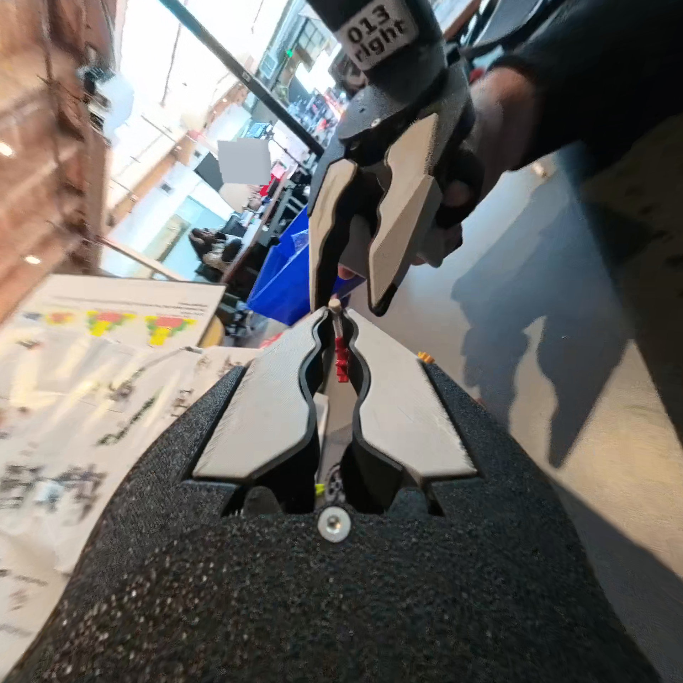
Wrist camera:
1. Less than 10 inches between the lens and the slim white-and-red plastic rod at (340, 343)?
yes
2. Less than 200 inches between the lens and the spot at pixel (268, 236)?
yes
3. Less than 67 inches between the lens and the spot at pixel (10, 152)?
no
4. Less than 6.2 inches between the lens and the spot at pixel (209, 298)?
no
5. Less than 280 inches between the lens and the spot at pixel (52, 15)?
yes
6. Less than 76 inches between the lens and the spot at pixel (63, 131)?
no
